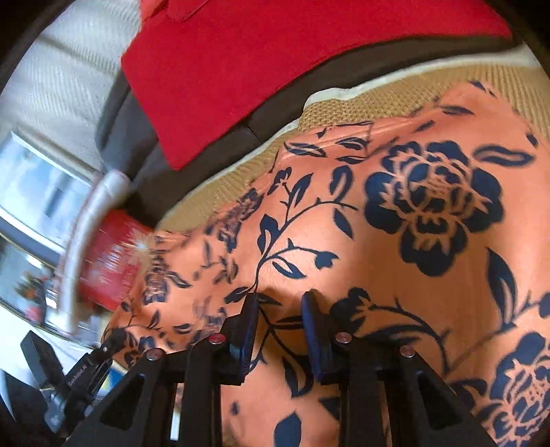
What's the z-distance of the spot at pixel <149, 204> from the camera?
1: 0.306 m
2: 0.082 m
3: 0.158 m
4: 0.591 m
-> 4: 0.591 m
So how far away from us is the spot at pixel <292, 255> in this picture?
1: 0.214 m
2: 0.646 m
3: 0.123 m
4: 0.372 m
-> 3: 0.123 m
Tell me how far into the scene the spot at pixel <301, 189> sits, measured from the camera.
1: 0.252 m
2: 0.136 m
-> 2: 0.136 m
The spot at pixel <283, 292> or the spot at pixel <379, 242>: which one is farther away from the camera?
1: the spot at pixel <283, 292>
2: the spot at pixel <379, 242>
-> 1: the spot at pixel <283, 292>
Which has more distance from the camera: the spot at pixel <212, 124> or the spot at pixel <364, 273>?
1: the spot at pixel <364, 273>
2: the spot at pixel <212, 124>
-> 2: the spot at pixel <212, 124>
